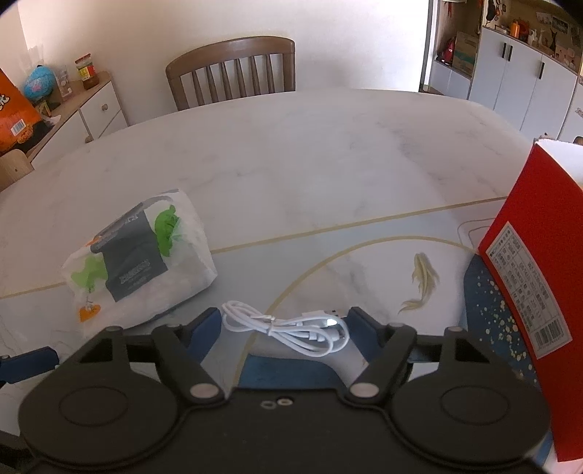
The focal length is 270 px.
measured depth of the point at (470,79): 161.8 cm
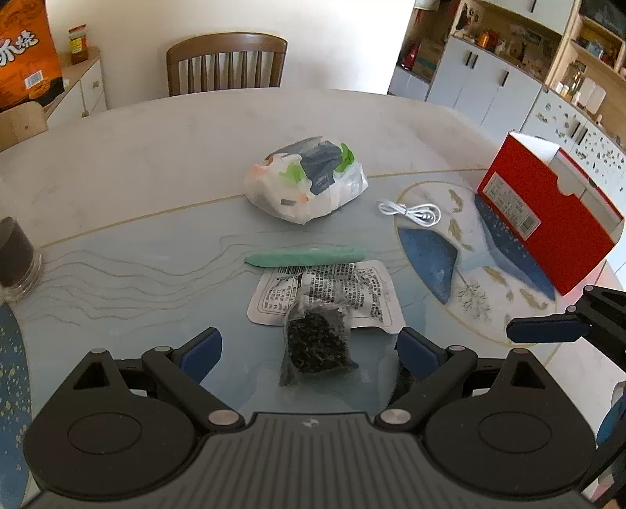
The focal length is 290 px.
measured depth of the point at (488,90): 168.9 cm
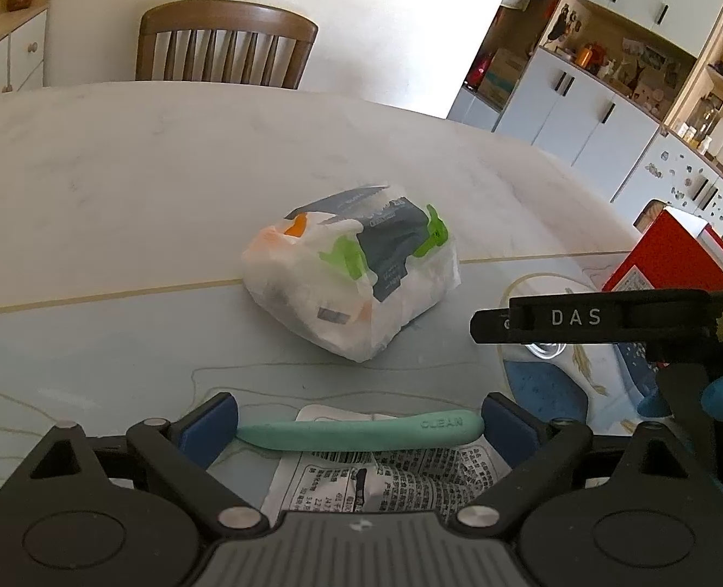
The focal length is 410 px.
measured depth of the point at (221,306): 19.4 cm
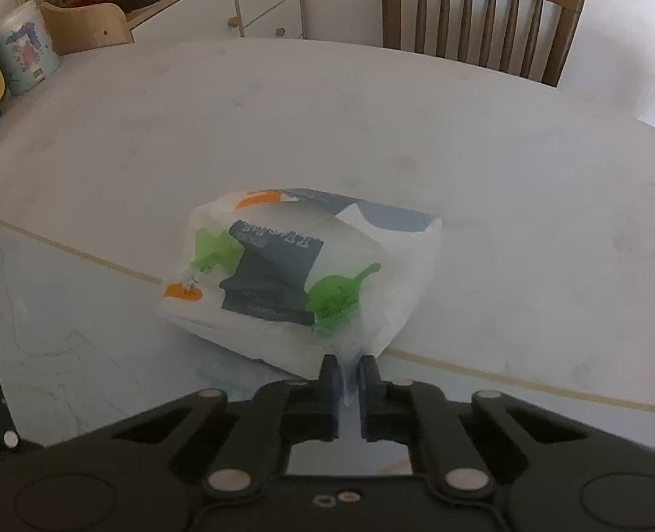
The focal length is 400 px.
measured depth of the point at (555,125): 28.2 cm
